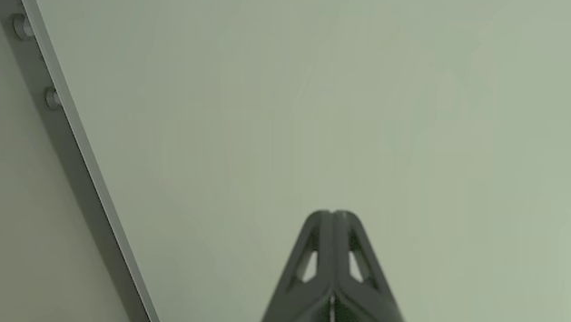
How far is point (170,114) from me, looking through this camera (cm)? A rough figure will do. 65cm.
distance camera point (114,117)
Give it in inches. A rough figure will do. 26in.
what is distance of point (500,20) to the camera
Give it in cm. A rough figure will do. 51cm.
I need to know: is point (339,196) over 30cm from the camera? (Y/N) Y.
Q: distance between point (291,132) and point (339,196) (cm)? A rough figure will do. 13cm.
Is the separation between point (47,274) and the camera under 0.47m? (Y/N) N.
